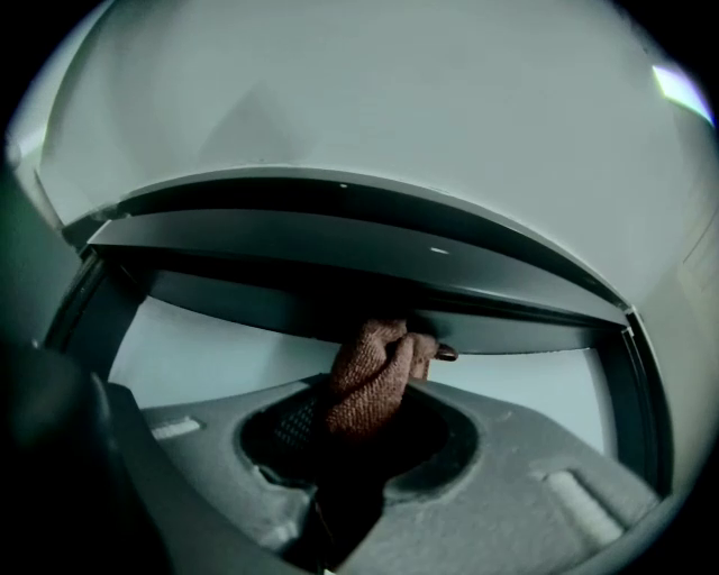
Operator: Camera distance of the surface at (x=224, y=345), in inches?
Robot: 4.3
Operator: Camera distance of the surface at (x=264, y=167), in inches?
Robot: 4.2
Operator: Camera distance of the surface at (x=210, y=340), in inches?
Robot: 4.3
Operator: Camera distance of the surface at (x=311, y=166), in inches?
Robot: 4.4
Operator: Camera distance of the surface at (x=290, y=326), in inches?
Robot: 4.6
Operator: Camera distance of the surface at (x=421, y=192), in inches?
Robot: 4.6
